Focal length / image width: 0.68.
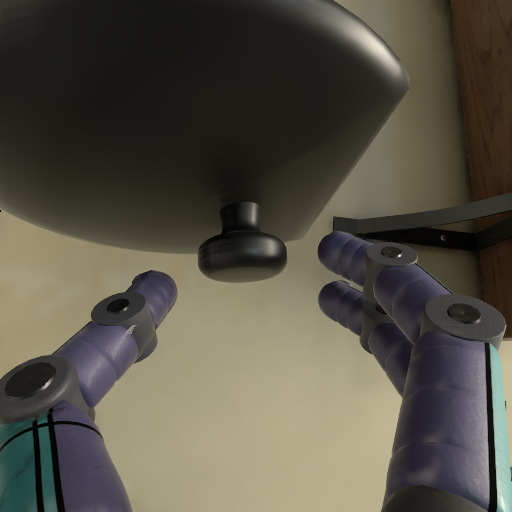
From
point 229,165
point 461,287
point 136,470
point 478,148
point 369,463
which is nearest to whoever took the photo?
point 229,165

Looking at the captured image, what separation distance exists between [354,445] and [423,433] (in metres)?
0.38

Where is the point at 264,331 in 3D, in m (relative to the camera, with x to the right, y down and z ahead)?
(0.009, 0.083, 0.389)

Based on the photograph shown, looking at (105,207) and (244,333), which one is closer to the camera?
(105,207)

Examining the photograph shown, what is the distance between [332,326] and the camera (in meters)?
0.40

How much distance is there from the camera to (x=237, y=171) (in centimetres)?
7.9

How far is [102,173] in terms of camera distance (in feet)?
0.25

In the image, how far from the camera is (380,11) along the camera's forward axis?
1.814 feet

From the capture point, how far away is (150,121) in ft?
0.21

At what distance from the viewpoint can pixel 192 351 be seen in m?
0.38

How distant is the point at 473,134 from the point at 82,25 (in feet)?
1.81

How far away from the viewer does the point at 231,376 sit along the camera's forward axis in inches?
14.63

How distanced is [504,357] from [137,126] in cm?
48.5

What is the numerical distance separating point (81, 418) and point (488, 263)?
0.48 metres

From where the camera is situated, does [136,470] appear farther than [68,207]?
Yes

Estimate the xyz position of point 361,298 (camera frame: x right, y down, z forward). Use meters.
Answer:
(0.026, 0.011, 0.088)

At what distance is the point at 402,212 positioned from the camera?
1.481ft

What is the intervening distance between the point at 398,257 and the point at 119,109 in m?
0.06

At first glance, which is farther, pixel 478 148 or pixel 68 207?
pixel 478 148

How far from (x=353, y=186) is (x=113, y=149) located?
42.1 cm

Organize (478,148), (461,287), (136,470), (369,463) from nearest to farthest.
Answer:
1. (136,470)
2. (369,463)
3. (461,287)
4. (478,148)

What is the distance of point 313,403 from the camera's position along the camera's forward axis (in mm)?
372

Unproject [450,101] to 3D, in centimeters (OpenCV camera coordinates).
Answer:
(28.4, -22.6, 51.4)
